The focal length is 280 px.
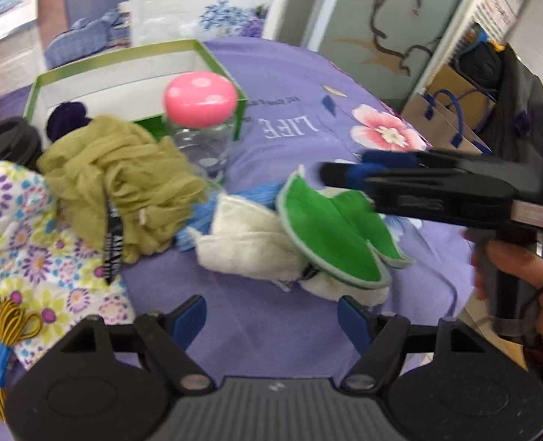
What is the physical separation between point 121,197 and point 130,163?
0.024 metres

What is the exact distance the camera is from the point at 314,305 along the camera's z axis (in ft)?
0.799

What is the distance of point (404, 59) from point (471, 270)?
971 mm

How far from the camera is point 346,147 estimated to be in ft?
1.385

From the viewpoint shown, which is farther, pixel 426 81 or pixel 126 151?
pixel 426 81

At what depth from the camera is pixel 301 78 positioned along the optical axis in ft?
1.640

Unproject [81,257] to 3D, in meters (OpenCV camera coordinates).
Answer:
(-0.168, 0.030, 0.206)

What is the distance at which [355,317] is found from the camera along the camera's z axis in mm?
119

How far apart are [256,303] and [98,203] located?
15.1 cm

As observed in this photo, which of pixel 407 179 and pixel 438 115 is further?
pixel 438 115

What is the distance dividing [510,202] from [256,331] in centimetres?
20.3

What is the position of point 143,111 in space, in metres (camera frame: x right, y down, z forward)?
(-0.184, -0.158, 0.353)

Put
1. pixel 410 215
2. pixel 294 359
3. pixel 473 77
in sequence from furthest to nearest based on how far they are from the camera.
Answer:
1. pixel 473 77
2. pixel 294 359
3. pixel 410 215

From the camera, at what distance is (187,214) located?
8.64 inches

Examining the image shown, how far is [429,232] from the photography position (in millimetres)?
332

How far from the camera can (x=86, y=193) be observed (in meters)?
0.159

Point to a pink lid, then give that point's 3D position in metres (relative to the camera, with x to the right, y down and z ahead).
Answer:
(200, 99), at (-0.057, -0.097, 0.205)

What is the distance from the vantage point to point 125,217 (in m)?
0.181
